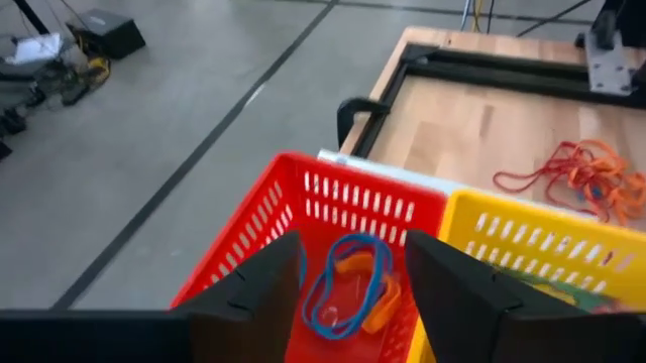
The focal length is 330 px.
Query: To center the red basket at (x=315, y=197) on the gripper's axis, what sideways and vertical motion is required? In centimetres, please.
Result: 1.8 centimetres left, 3.2 centimetres down
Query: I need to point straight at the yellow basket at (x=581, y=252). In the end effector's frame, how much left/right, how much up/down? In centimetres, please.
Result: 12.8 centimetres right, 3.8 centimetres down
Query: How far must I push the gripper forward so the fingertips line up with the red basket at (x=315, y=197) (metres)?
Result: 0.118 metres
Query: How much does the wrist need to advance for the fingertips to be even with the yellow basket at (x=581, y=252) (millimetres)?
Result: 55 millimetres
